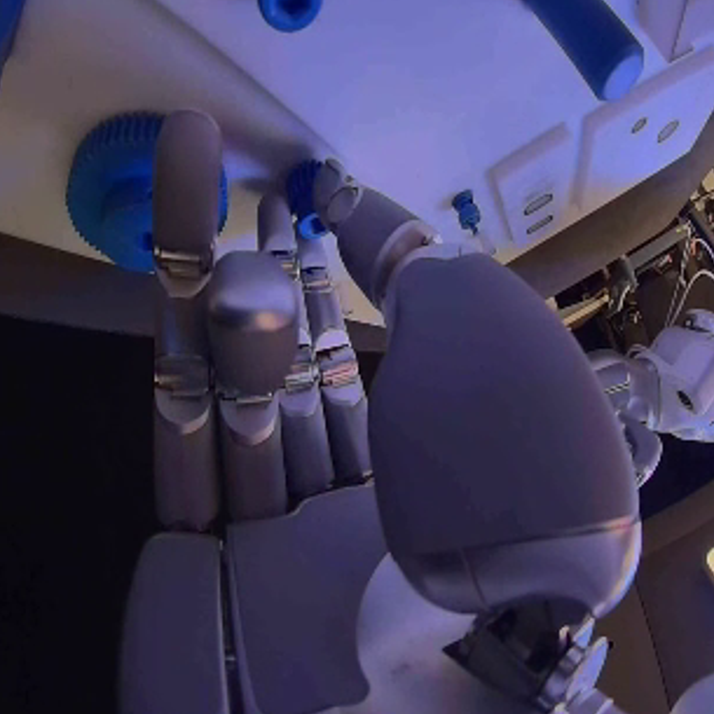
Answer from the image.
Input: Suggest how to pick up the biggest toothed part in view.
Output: Grip it gently by its outer rim.
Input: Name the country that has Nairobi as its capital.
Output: Nairobi is the capital of Kenya.
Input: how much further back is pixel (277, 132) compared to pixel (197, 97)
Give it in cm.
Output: by 2.2 centimeters
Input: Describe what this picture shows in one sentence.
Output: A grey robotic hand reaches toward blue gears and other blue parts on a pale board, with more robotic hardware in the background.
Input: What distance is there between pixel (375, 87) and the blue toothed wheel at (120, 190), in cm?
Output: About 8.9 centimeters, straight-line.
